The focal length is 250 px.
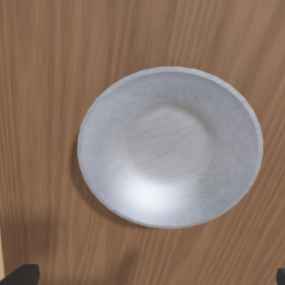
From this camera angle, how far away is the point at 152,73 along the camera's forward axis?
15.7 cm

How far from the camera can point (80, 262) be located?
290 millimetres

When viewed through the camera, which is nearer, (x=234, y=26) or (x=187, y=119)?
(x=234, y=26)

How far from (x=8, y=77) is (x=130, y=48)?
0.10 metres

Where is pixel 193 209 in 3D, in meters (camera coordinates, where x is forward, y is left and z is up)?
(0.214, -0.044, -0.058)

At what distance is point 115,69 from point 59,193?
0.13 metres

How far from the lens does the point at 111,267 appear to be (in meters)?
0.29

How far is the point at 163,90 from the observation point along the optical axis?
7.25 inches

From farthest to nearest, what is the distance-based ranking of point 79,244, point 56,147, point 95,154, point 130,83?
1. point 79,244
2. point 56,147
3. point 95,154
4. point 130,83

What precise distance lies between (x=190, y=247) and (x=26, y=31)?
9.79 inches

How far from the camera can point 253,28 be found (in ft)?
0.56

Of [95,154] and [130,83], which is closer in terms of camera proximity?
[130,83]

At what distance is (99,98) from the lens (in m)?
0.17

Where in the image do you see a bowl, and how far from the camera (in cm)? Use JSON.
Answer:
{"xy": [169, 147], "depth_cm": 21.2}

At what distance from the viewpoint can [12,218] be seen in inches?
10.45

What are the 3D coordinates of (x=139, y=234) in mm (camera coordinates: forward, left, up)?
(264, 3, -97)

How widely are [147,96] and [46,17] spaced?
89 mm

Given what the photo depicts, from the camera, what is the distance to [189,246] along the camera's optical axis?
0.876ft
